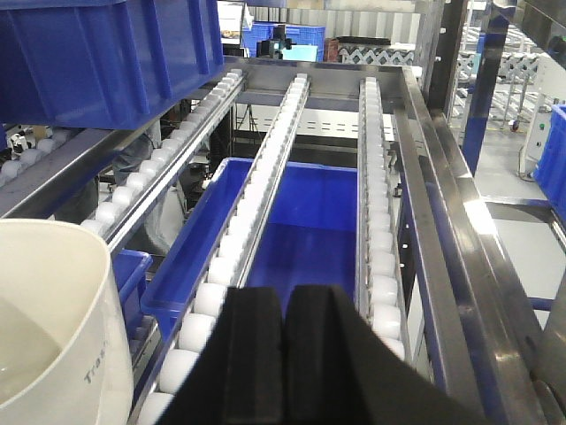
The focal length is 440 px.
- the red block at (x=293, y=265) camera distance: Not in this picture
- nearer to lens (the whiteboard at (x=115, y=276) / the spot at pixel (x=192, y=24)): Not in the image
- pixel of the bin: (x=44, y=310)
